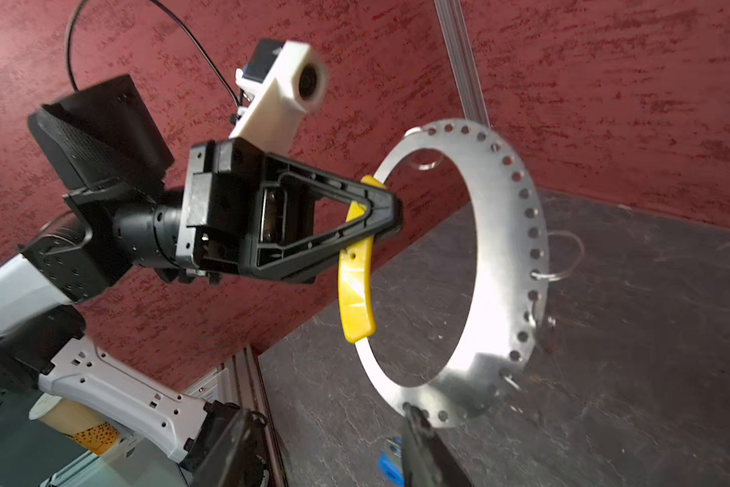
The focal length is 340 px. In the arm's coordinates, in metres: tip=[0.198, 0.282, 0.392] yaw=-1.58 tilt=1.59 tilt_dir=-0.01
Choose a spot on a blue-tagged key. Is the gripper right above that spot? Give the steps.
Blue-tagged key: pixel (389, 467)
Where the gripper would land: below the picture
Gap right in the picture ~ -0.076 m
Gap up in the picture ~ 0.212 m
Picture right, in the arm's axes = (cos(yaw), sin(yaw)) = (cos(-1.58), sin(-1.58)) = (-0.009, -1.000)
Picture up, in the arm's axes = (-sin(yaw), cos(yaw)) = (1.000, -0.009)
Move = gap right * picture right + gap up * picture up = -0.076 * (-0.009, -1.000) + 0.212 * (1.000, -0.009) = (0.213, 0.074) m
Goal = tip + move = (0.198, 0.282) + (0.213, 0.074) = (0.411, 0.356) m
Length of the move = sqrt(0.213**2 + 0.074**2) = 0.225 m
Lined up (within 0.02 m)? 0.225 >= 0.02, so no
